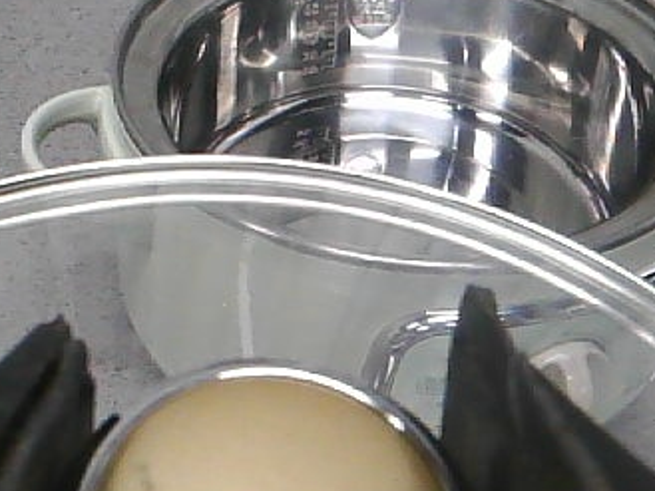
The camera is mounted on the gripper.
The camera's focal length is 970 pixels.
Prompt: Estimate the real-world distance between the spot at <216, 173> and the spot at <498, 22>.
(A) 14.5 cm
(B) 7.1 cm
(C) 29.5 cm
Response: C

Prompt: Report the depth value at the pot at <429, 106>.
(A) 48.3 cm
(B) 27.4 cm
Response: A

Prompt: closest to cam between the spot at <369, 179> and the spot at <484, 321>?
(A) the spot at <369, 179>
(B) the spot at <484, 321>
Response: B

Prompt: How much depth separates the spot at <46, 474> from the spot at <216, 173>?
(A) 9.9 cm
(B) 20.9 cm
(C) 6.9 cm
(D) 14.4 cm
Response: A

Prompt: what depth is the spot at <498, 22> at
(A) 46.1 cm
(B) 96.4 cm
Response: A

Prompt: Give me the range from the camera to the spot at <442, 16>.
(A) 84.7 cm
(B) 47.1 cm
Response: B

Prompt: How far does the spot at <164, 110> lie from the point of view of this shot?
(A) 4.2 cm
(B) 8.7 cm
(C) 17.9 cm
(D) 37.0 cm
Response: D

